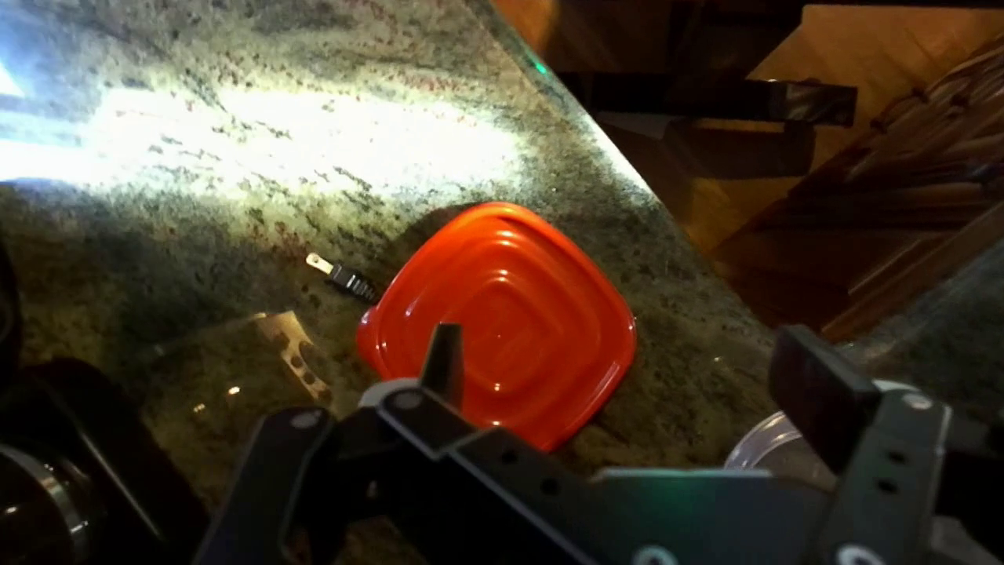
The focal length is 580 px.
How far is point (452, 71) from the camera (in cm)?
38.0
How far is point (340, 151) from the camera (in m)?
0.397
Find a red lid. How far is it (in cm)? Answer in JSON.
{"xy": [511, 314], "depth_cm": 38.2}
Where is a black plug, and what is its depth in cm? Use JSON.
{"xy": [348, 281], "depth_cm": 38.4}
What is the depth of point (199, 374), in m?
0.431
